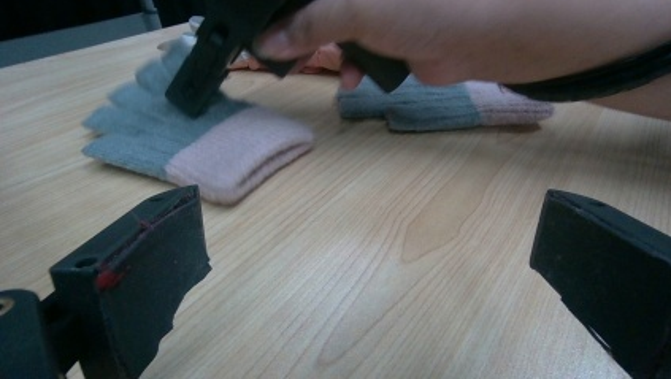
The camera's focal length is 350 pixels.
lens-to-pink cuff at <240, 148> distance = 20.8 centimeters.
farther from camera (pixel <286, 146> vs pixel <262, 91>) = Pixel <262, 91>.
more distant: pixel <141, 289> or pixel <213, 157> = Pixel <213, 157>.
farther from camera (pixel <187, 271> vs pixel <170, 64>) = Pixel <170, 64>.
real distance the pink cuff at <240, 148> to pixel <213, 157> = 1.7 centimeters.
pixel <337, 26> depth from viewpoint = 17.5 centimeters.
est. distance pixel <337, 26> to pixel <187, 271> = 14.2 centimeters.
